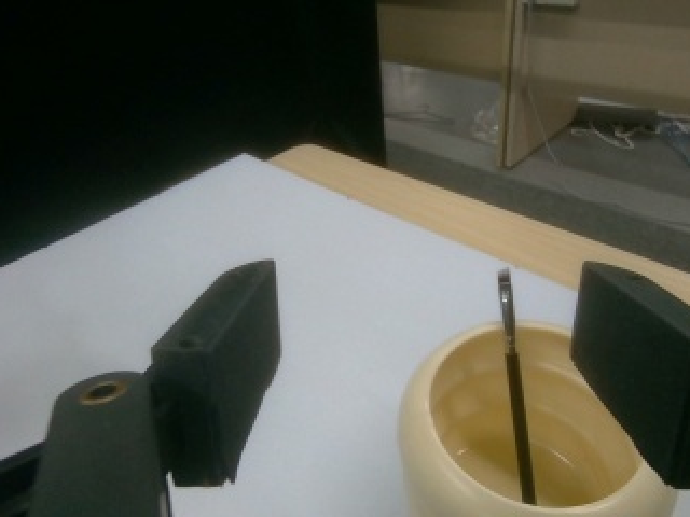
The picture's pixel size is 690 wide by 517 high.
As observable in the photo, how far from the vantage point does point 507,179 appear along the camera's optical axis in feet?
6.050

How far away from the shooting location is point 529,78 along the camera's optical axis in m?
1.677

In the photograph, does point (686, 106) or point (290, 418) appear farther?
point (686, 106)

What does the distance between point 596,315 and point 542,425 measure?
156mm

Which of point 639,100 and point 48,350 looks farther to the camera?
point 639,100

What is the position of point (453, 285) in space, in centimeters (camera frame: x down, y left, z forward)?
(2.2, -8.9, 37.4)

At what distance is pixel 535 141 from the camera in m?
1.940

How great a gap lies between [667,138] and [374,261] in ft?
6.982

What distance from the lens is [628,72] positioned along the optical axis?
56.66 inches

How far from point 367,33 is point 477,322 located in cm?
118.4

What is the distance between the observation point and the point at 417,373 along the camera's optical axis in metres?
0.194

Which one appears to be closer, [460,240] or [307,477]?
[307,477]

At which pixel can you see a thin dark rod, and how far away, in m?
(516,397), 0.193 m

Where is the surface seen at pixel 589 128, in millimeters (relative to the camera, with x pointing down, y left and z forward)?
(-610, -1144, 2093)

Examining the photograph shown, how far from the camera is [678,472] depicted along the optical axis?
0.067m

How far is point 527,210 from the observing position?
180.8 centimetres

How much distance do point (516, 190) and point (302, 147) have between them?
4.504ft

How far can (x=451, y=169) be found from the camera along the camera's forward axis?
2017 millimetres
